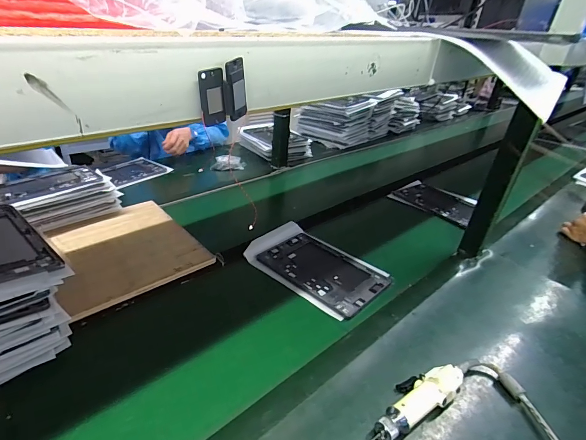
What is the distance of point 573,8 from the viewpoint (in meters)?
0.597

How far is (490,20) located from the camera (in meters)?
1.106

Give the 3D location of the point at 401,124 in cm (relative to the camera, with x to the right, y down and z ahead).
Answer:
(50.5, -45.4, 171.7)

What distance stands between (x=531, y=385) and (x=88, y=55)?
2.399 ft

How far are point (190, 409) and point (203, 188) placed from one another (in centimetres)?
92.6

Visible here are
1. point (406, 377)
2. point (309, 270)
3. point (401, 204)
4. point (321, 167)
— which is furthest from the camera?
point (321, 167)

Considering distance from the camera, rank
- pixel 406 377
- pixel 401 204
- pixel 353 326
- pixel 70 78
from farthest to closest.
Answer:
pixel 401 204
pixel 353 326
pixel 406 377
pixel 70 78

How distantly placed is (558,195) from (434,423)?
987 millimetres

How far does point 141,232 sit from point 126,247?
73mm

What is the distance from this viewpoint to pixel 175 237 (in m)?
0.772

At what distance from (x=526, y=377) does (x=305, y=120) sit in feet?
4.052

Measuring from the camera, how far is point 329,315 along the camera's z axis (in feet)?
2.180

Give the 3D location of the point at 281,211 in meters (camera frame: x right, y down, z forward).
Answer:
(-0.054, -0.032, 1.356)

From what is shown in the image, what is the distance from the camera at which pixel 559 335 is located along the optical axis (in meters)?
0.704

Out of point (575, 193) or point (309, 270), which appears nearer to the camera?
point (309, 270)

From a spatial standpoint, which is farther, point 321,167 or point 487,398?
point 321,167

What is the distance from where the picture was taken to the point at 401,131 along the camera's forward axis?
5.716ft

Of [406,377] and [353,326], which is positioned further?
[353,326]

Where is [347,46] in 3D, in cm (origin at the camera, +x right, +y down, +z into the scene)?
(4.5, -15.1, 30.9)

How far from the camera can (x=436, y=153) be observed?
188.2cm

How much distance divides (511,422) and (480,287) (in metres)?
0.313

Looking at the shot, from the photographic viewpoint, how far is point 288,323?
0.634m

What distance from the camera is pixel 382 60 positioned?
35.2 cm
